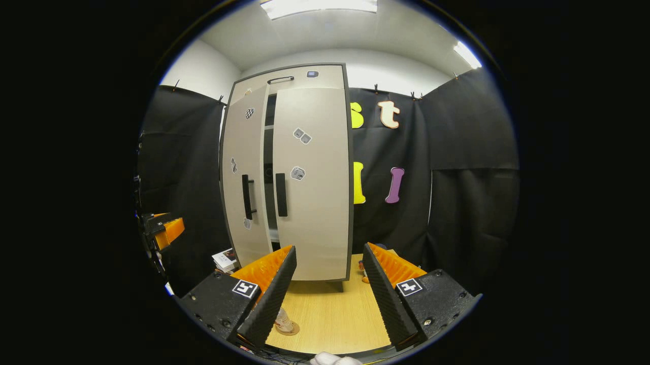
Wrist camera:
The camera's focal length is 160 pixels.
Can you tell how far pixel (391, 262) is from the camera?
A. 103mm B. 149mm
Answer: A
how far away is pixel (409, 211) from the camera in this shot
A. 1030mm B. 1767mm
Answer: A
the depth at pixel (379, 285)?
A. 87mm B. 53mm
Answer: A
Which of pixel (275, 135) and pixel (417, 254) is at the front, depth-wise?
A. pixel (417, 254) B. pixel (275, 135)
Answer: B
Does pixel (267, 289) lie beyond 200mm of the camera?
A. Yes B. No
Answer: B
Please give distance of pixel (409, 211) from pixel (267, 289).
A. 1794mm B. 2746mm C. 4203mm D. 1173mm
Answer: D
